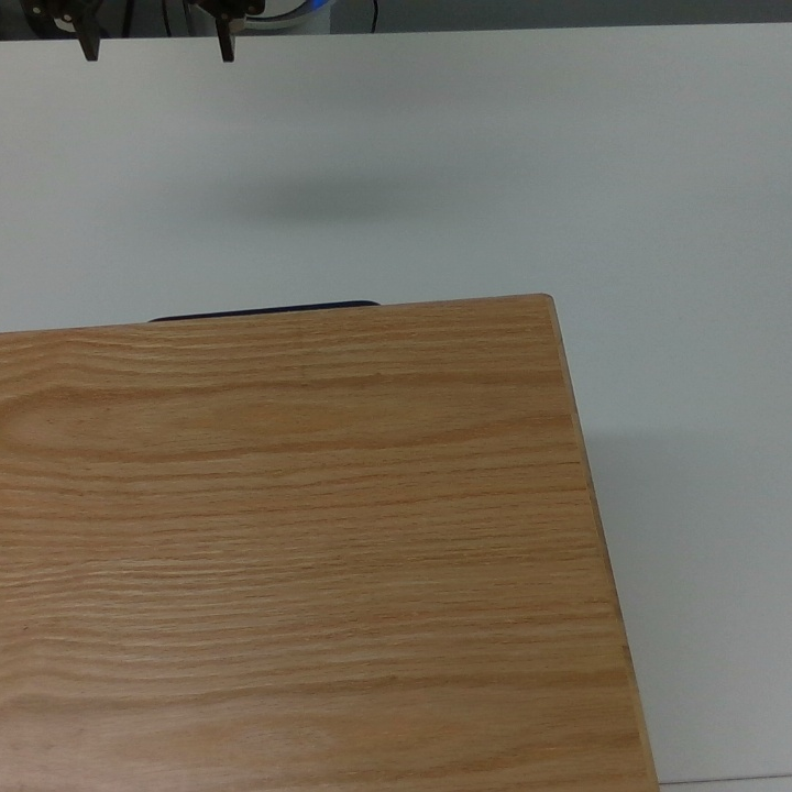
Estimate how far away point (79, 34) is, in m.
0.642
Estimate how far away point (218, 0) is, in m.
0.612
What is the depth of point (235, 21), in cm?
63.6
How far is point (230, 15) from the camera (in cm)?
62.1
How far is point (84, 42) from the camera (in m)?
0.648
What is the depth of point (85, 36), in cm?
64.4
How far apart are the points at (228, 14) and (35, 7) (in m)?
0.121
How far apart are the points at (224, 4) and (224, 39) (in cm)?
2.8
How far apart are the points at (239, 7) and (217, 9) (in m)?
0.015
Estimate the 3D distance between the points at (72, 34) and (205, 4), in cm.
9.9
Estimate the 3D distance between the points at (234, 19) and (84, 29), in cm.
9.8
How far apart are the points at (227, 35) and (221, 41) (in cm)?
0.5
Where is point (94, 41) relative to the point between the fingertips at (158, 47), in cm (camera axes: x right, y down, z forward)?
-4.2, -0.2, -0.7
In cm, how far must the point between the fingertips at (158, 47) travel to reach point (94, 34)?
4.3
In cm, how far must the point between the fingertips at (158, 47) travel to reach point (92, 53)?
4.4
